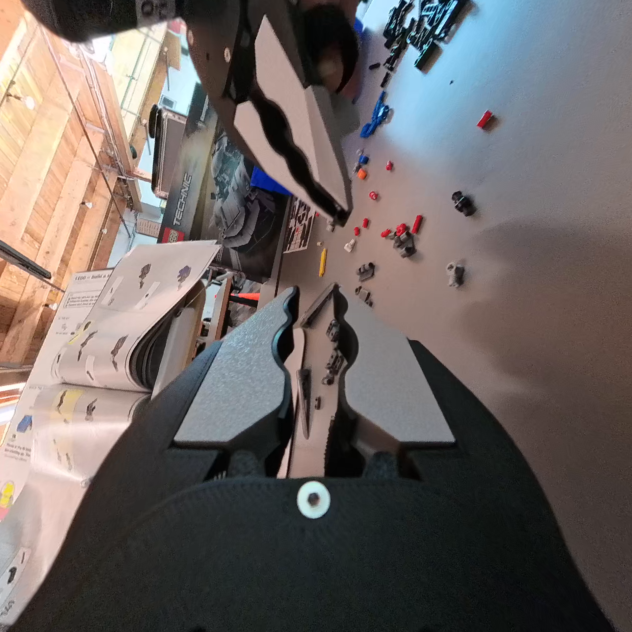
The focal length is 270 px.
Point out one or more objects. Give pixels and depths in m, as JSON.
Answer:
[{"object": "printed box", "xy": [219, 191], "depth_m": 0.624}]

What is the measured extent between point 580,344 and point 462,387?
91 millimetres

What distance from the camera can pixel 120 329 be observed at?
0.36 m

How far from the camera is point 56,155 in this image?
4402mm

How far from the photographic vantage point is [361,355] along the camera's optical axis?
8.7cm

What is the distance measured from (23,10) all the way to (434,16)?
5.12 metres

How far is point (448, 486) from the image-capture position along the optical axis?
0.179 ft

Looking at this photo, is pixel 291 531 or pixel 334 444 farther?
pixel 334 444

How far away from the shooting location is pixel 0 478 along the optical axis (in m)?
0.38

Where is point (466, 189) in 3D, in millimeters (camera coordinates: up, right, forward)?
(94, 111, 196)

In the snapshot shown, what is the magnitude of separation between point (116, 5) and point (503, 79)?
24.0cm

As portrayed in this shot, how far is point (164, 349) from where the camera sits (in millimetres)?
359

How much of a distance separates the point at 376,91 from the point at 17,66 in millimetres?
5467

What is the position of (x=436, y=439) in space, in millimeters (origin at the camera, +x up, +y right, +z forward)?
(-29, 29, 63)

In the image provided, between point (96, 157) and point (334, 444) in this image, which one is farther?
point (96, 157)

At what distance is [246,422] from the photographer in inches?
2.63

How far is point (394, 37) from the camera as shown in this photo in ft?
1.12

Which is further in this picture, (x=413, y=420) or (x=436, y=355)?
(x=436, y=355)
